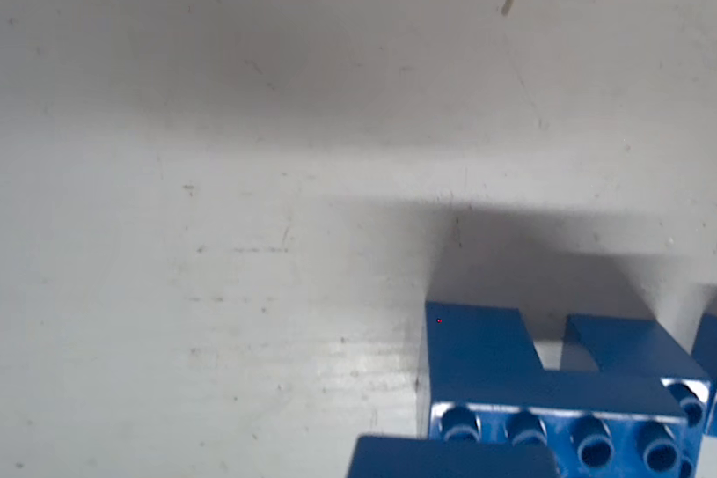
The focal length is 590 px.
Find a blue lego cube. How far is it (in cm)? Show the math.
Location: (610, 426)
Opposite edges: (426, 355), (678, 477)
Size in pixels = √((678 − 426)² + (477 − 355)²) = 280 px
True size ≈ 6.7 cm
Depth = focal length × true size ÷ size in pixels = 590 × 6.7 ÷ 280 = 14.1 cm
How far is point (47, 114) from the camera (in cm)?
17.6
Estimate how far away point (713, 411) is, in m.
0.186
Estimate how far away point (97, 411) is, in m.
0.193
